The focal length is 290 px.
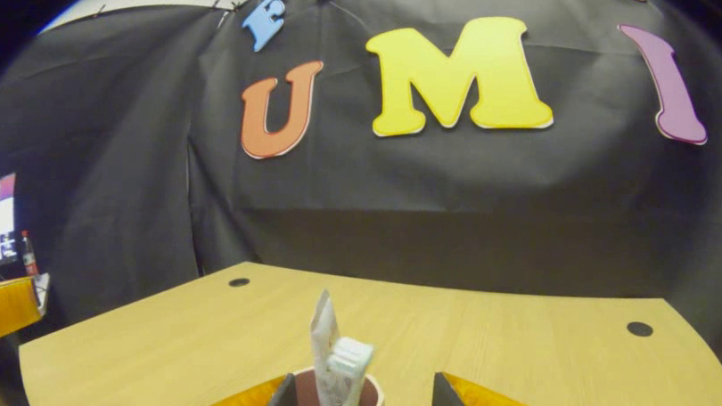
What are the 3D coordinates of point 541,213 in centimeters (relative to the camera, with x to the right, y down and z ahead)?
(31.9, 0.7, 43.7)

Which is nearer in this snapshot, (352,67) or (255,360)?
(255,360)

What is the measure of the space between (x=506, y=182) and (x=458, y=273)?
22.2 centimetres

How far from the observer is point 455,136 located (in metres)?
0.513

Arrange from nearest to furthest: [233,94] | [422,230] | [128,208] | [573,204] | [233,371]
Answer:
1. [233,371]
2. [573,204]
3. [422,230]
4. [128,208]
5. [233,94]

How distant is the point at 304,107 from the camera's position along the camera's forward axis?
0.703m

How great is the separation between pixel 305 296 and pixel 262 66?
2.723ft

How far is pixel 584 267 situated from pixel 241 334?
622 mm

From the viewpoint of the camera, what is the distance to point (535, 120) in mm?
432

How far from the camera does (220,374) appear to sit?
0.268 meters

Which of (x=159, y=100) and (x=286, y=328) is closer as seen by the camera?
(x=286, y=328)

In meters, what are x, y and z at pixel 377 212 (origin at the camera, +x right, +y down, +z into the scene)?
(0.034, 0.021, 0.587)

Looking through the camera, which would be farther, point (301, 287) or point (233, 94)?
point (233, 94)

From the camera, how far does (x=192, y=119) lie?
3.053 ft

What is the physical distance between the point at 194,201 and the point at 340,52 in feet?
2.426

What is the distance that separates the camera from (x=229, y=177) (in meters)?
0.846

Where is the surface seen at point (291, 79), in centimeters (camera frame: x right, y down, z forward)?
(-19.5, -41.2, 74.1)

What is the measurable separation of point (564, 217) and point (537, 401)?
36.0 cm

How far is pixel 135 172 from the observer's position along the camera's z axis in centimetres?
72.1

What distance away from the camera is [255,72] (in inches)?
33.04

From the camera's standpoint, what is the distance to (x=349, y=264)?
0.637m

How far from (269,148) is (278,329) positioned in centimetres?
55.1

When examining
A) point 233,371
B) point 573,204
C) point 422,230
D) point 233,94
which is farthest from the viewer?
point 233,94
